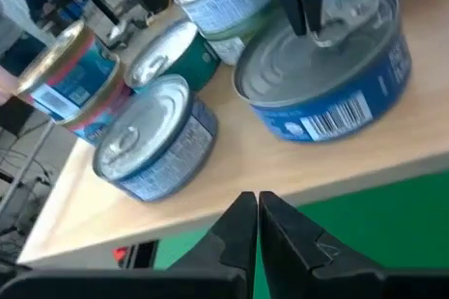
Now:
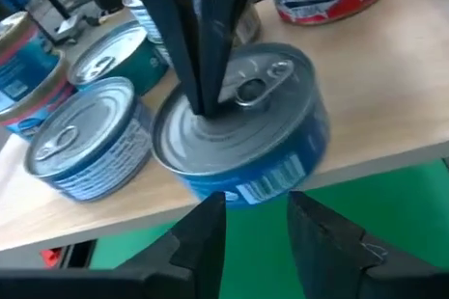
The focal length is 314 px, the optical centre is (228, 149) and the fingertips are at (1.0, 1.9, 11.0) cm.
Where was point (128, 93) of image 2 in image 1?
[184, 90]
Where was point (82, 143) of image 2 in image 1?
[144, 144]
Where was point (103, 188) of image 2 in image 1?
[167, 188]
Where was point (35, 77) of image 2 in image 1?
[95, 83]
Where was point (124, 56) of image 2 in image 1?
[176, 54]
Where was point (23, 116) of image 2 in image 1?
[88, 121]
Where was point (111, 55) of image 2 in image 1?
[164, 55]
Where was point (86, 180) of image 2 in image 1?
[150, 181]
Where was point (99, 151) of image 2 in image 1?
[160, 151]
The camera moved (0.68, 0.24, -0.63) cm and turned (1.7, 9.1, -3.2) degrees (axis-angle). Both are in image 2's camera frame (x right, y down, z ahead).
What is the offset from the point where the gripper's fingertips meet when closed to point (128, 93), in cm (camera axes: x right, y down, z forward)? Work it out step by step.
Match in image 1: (184, 90)
Lens distortion: small
Without the rotation = (184, 90) rotated by (-1.7, -9.1, 3.2) degrees = (135, 94)
Disparity in x = 135 - 128 = 7 px, too small to triangulate
Depth ≈ 20.7 cm
Right of the camera = (x - centre x) · depth / focal length = (128 - 228) · 20.7 / 314 = -6.6 cm
Down from the camera = (y - centre y) · depth / focal length = (93 - 149) · 20.7 / 314 = -3.7 cm
From the fingertips = (right, down, depth) - fingertips = (-6.6, -3.7, 20.7) - (1.0, 1.9, 11.0) = (-7.6, -5.6, 9.7) cm
Is that point where the fingertips would close? no
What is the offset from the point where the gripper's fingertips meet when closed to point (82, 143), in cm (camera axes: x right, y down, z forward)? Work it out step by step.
Match in image 1: (144, 144)
Lens distortion: small
Without the rotation = (144, 144) rotated by (-1.7, -9.1, 3.2) degrees = (88, 147)
Disparity in x = 88 - 82 = 6 px, too small to triangulate
Depth ≈ 19.2 cm
Right of the camera = (x - centre x) · depth / focal length = (82 - 228) · 19.2 / 314 = -8.9 cm
Down from the camera = (y - centre y) · depth / focal length = (143 - 149) · 19.2 / 314 = -0.4 cm
From the fingertips = (right, down, depth) - fingertips = (-8.9, -0.4, 19.2) - (1.0, 1.9, 11.0) = (-9.9, -2.3, 8.2) cm
Is that point where the fingertips would close? no
